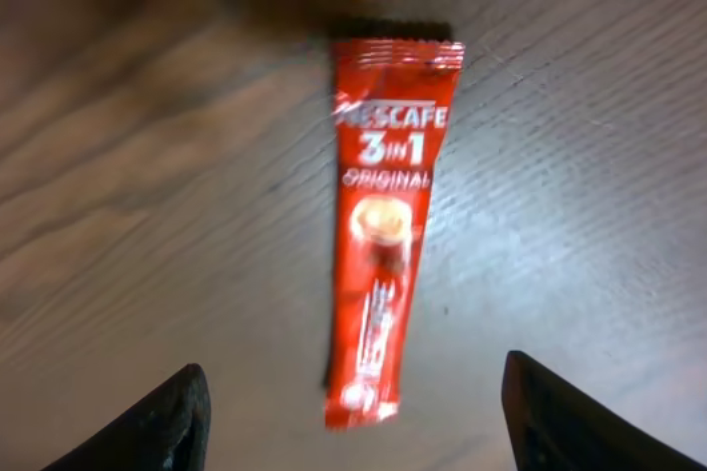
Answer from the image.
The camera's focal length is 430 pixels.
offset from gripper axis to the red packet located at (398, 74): 0.5 inches to the right, 2.5 inches up
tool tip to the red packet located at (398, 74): 3.2 inches
